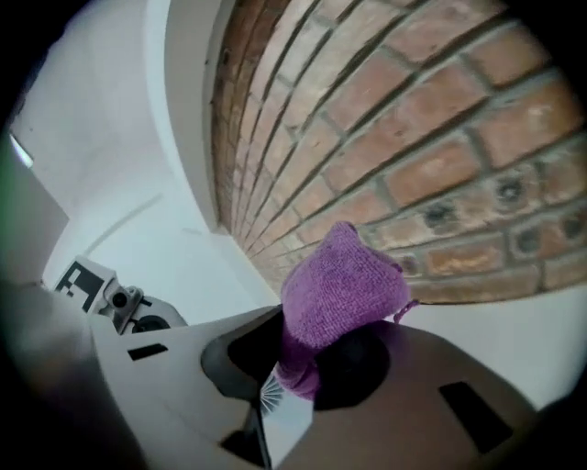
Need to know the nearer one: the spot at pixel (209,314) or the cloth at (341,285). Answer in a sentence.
Comparing the spot at pixel (209,314) and the cloth at (341,285), the smaller distance from the camera belongs to the cloth at (341,285).
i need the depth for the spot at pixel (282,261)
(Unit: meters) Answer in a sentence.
The camera is separated from the spot at pixel (282,261) by 0.594 meters.
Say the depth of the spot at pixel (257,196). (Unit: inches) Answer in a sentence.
The range from the camera to the spot at pixel (257,196) is 16.8 inches.
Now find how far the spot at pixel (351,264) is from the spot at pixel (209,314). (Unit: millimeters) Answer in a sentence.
The Euclidean distance from the spot at pixel (209,314) to the spot at pixel (351,264) measures 1404 millimeters.
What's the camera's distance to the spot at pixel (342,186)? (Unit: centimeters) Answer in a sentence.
From where the picture was taken, the spot at pixel (342,186) is about 20.2 centimeters away.
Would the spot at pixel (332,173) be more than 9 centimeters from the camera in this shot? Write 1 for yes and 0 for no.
1
